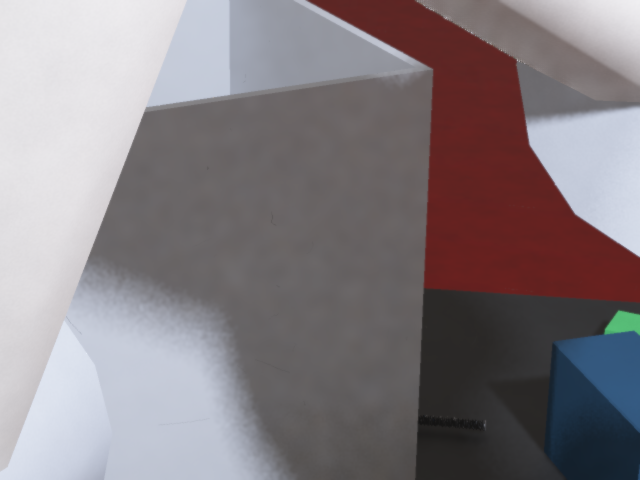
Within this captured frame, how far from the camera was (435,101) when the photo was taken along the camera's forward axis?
141.77 inches

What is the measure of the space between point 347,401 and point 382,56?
0.153 m

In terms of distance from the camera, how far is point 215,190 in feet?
2.198

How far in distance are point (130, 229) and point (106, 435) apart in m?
0.138

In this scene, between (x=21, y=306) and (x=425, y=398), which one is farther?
(x=425, y=398)

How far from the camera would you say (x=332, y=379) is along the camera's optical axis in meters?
0.733

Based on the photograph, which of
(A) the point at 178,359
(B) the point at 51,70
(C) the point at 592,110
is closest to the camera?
(B) the point at 51,70

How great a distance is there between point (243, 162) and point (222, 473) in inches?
5.63

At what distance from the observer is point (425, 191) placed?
719 millimetres

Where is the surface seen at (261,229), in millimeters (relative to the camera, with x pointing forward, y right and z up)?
(687, -24, 4)

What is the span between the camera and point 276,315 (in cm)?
70.6

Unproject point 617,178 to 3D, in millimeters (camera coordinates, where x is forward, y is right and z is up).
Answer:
(476, 85, 18)

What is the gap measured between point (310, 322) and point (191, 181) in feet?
0.301

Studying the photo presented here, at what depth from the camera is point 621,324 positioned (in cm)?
93.8

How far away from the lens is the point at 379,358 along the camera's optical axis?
2.430ft

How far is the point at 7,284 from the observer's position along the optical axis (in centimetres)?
42.9

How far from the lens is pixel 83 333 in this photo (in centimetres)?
66.6

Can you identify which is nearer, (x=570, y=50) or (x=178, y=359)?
(x=570, y=50)

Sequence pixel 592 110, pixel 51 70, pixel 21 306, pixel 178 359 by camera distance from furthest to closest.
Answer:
1. pixel 178 359
2. pixel 592 110
3. pixel 21 306
4. pixel 51 70

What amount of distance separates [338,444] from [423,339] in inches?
8.49

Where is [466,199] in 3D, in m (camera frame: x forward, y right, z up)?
(3.087, 0.271, 0.075)

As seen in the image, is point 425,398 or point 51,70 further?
point 425,398

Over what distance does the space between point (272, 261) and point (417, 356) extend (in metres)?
0.095
